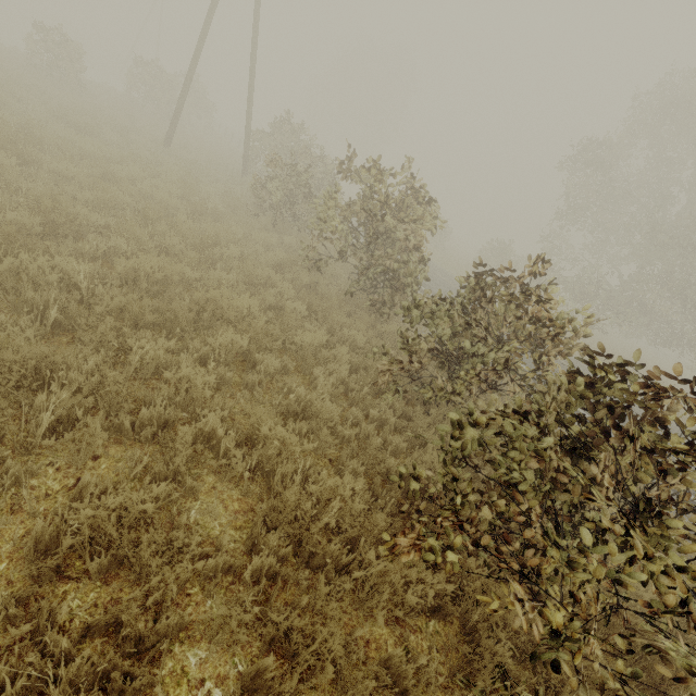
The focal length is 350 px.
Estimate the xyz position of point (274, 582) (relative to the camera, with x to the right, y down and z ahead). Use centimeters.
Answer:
(-61, 195, 290)

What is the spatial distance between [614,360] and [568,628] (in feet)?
61.2

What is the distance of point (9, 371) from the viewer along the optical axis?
322 cm

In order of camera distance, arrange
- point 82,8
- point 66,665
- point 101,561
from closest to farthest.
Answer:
point 66,665 < point 101,561 < point 82,8

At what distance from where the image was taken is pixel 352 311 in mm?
8391

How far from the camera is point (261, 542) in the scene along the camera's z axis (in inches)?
114

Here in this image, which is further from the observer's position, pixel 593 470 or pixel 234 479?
pixel 234 479

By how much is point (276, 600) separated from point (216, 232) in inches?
300

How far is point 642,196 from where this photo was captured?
71.0 ft

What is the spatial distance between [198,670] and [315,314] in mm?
5916

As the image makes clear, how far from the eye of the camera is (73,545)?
247 cm

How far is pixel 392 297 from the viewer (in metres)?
8.07

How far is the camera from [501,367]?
4.39 m

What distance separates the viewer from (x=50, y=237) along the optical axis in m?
5.37

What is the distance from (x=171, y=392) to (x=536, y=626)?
3.73m

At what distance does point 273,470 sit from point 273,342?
224 centimetres

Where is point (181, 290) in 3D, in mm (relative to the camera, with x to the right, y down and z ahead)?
(-2736, -936, 5703)

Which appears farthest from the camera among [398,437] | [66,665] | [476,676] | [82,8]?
[82,8]

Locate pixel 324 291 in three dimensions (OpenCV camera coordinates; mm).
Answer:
(-576, -1379, 8570)

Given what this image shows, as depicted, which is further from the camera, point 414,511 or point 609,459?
point 414,511

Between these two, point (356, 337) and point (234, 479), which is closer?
point (234, 479)
